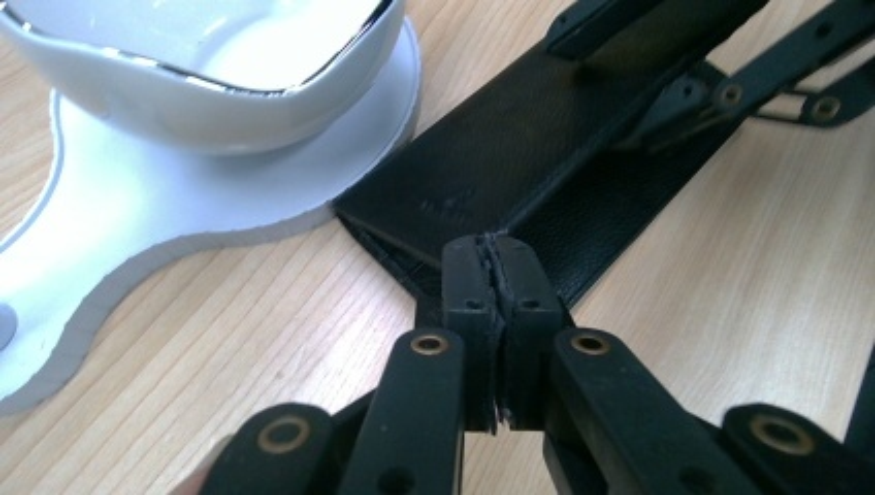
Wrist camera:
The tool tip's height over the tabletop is 0.073 m.
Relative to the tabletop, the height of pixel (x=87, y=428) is 0.000 m.
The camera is 0.181 m above the tabletop.
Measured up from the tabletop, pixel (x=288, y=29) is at 0.018 m.
